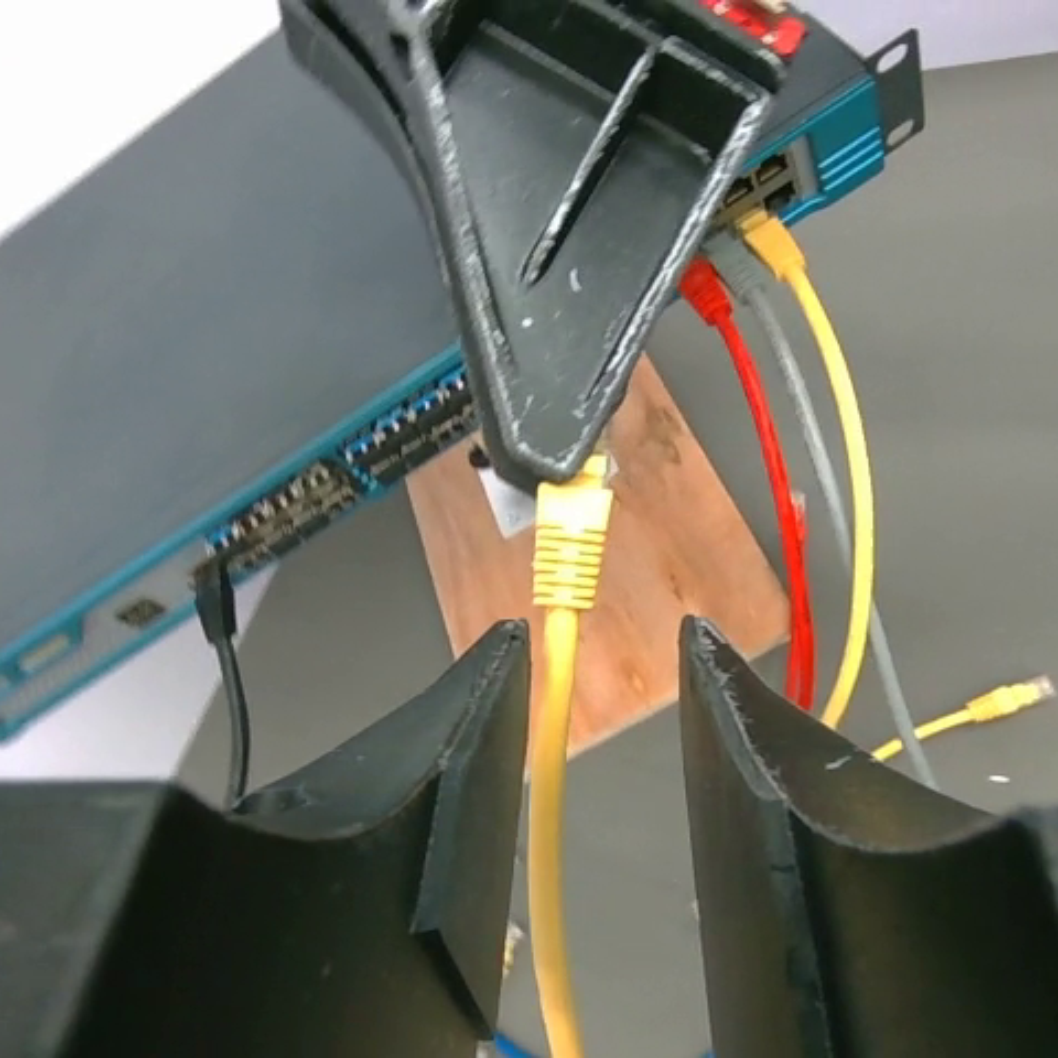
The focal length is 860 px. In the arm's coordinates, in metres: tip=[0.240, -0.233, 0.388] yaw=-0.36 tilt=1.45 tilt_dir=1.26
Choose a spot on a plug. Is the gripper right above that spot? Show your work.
Plug: at (569, 543)
Going straight down, the gripper lands at: (925, 924)
Offset right in the picture ≈ -0.002 m
Offset up in the picture ≈ 0.016 m
Picture right, in the arm's axes = (cos(yaw), sin(yaw)) = (cos(-0.36), sin(-0.36)) = (0.936, -0.352)
Picture up, in the arm's axes = (-sin(yaw), cos(yaw)) = (0.352, 0.936)
Move = offset right · picture right + offset up · picture up = -0.002 · (0.936, -0.352) + 0.016 · (0.352, 0.936) = (0.004, 0.016) m
Goal = tip + move = (0.240, -0.233) + (0.004, 0.016) = (0.244, -0.217) m
Length of the move = √(0.004² + 0.016²) = 0.016 m
Lined up (within 0.02 m)? 0.016 < 0.02, so yes
